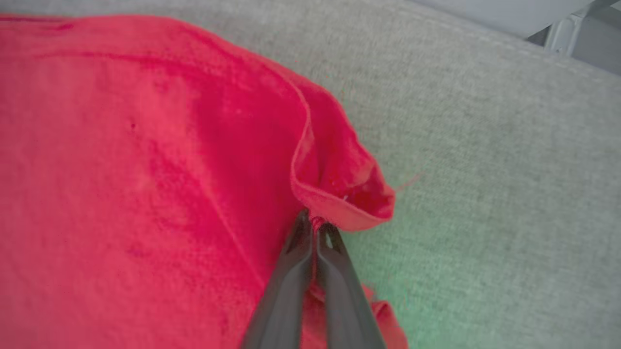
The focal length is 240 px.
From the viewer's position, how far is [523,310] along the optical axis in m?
0.114

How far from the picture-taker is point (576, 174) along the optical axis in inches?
4.58

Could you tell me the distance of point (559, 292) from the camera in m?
0.115

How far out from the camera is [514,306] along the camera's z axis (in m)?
0.113

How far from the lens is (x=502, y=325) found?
113mm

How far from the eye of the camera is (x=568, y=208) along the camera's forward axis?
0.116 m
